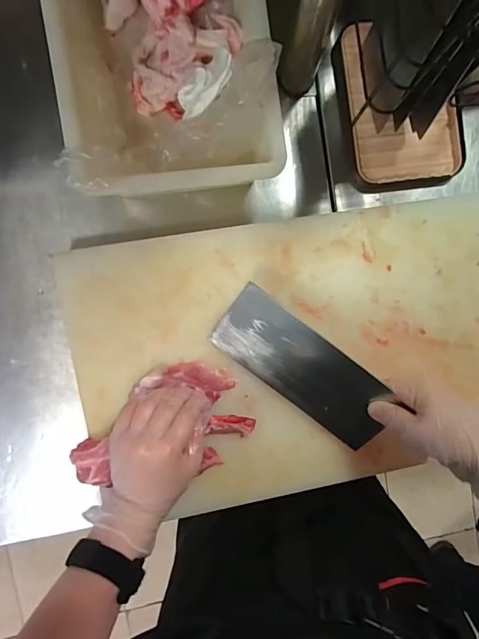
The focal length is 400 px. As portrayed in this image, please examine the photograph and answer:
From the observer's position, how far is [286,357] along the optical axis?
16.23 inches

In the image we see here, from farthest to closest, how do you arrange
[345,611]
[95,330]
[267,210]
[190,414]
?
[267,210], [95,330], [190,414], [345,611]

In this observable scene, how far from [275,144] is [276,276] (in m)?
0.128

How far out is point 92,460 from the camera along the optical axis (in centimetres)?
40.8

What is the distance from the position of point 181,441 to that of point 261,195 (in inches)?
11.25

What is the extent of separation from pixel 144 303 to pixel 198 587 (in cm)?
30.5

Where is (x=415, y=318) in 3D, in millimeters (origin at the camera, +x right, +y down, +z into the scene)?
(201, 0, 445)

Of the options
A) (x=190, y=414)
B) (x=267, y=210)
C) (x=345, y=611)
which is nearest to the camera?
(x=345, y=611)

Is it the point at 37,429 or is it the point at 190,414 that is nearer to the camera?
the point at 190,414

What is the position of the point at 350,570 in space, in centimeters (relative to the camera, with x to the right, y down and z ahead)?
(10.3, 23.2, 35.0)

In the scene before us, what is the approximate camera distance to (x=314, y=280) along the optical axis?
43.7 cm

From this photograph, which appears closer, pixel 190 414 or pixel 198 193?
pixel 190 414

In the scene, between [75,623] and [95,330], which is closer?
[75,623]

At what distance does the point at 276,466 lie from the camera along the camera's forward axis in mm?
433

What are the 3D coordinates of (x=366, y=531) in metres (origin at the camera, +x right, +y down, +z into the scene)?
(0.139, 0.233, 0.417)

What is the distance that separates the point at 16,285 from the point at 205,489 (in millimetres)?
304

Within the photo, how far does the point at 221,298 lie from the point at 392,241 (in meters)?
0.200

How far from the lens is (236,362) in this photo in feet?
1.420

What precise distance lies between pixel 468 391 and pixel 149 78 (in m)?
0.481

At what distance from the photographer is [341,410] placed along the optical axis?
1.341 feet

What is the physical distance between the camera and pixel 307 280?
1.434 ft

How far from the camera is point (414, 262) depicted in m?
0.444

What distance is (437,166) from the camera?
47.8cm
